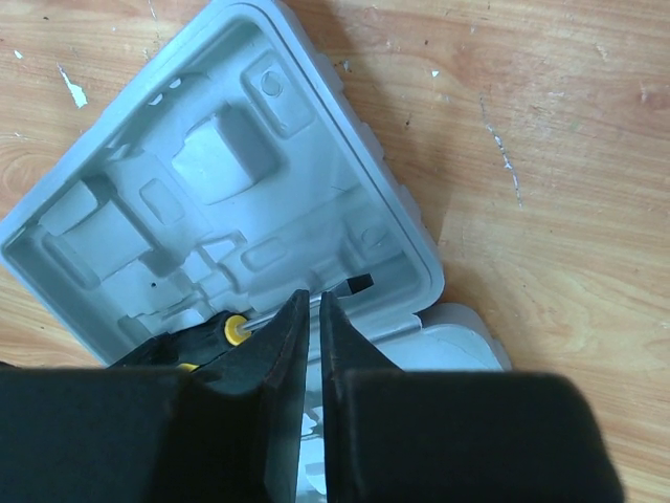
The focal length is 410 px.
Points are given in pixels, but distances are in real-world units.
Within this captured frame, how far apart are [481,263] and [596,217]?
1.67 inches

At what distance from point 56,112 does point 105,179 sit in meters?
0.038

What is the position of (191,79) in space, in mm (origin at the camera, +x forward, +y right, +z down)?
(148, -52, -62)

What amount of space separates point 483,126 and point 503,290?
6.7 cm

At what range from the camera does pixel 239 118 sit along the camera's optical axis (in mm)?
150

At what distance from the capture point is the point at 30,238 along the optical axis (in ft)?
0.660

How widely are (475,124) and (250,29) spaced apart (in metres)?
0.081

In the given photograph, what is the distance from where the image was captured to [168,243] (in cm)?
19.0

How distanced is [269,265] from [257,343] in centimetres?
8.8

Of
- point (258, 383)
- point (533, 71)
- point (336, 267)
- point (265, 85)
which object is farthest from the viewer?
point (336, 267)

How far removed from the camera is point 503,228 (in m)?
0.152

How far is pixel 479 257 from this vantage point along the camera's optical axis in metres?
0.160

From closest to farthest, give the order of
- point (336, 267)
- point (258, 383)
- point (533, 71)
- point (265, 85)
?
point (258, 383), point (533, 71), point (265, 85), point (336, 267)

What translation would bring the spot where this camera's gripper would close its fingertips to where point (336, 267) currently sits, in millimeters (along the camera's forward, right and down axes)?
(25, 8, -11)

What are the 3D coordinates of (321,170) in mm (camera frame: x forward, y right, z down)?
(156, -4, -30)

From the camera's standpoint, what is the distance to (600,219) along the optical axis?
0.140m

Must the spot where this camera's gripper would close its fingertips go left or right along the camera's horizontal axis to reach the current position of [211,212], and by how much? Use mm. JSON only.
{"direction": "left", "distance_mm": 46}

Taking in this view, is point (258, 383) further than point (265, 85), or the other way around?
point (265, 85)

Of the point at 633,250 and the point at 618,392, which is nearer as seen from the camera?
the point at 633,250

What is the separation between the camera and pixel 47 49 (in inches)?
6.54

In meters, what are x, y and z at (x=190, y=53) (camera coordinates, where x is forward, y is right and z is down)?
(0.134, -0.047, -0.064)

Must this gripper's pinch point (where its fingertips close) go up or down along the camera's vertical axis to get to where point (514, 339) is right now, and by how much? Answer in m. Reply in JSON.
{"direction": "down", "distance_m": 0.019}

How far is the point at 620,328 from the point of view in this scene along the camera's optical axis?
0.521ft

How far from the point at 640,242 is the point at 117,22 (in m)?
0.206

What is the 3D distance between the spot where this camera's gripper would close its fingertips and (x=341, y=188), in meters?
0.045

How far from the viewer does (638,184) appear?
13.2cm

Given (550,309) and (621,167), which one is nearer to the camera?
(621,167)
